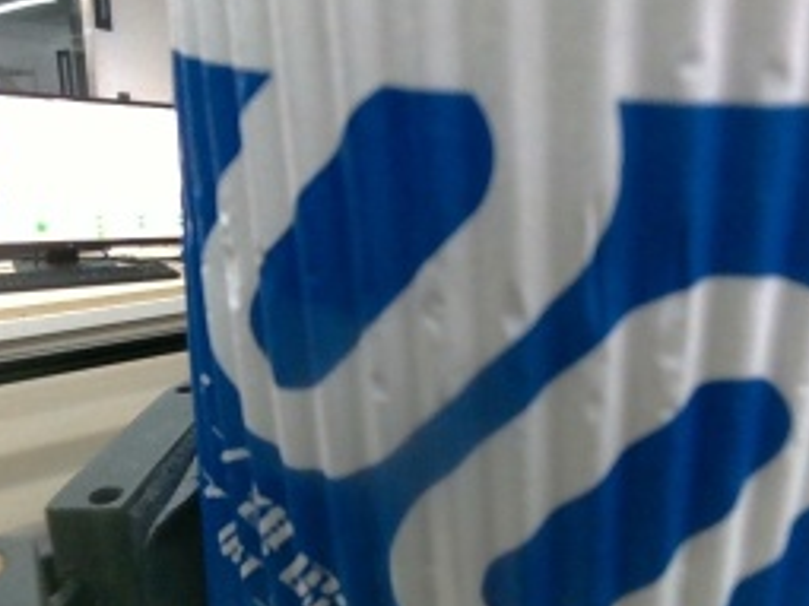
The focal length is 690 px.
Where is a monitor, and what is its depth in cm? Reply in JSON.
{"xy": [42, 176], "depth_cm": 159.3}
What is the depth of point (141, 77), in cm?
359.0
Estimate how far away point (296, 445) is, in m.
0.05
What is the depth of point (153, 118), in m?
1.72
